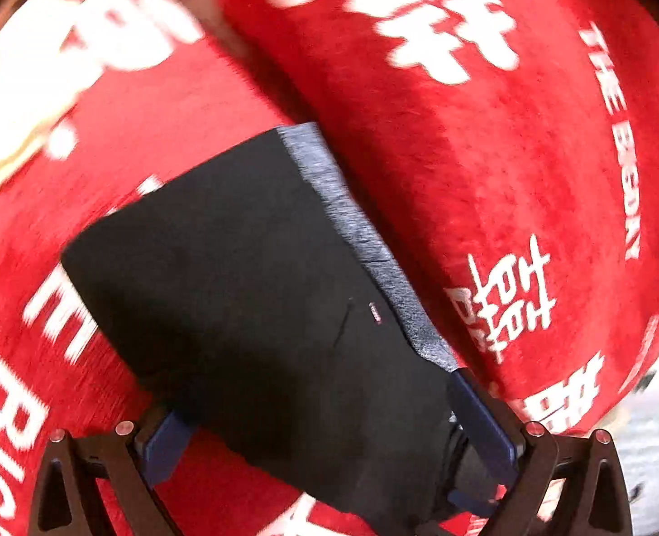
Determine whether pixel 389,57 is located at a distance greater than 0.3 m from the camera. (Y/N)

N

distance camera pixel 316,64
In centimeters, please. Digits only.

19.6

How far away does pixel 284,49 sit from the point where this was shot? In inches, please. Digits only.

7.5

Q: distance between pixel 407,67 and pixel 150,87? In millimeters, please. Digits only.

203

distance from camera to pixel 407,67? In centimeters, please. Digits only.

18.9

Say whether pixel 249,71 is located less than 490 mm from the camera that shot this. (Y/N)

Y

